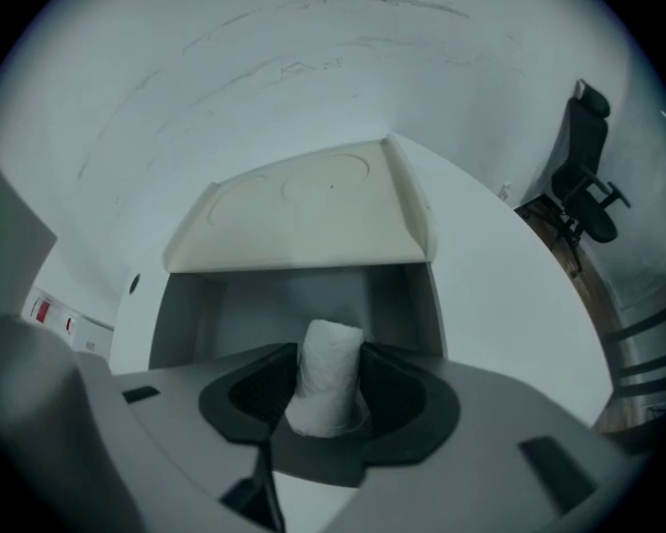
What is the Euclidean distance between pixel x=390, y=129 and pixel x=367, y=282? I need it in millimetres. Roughly is fine. Leave out the unit.
Answer: 370
What is the Euclidean distance between pixel x=399, y=150 and pixel x=334, y=412? I need it in millimetres. Roughly is fine. Leave out the unit.
Answer: 202
What is the Euclidean distance between pixel x=405, y=207 and pixel x=383, y=397? I need it in millimetres. Roughly is fine. Leave out the unit.
Answer: 107
how much behind pixel x=383, y=397 is pixel x=399, y=150
I need it in millimetres. Roughly is fine. Leave out the unit.
Answer: 50
Can you tell how far pixel x=405, y=207 is from the camera? I need it in millimetres. Roughly is fine. Leave out the unit.
Answer: 94
How far away from the viewer does pixel x=334, y=412 sit? I need it in millimetres. Roughly is fine. Leave out the unit.
Answer: 84
Can you tell how much farther the camera is from pixel x=390, y=129 than from pixel x=314, y=169? I need it in millimetres. Roughly is fine. Leave out the unit.
Answer: 155
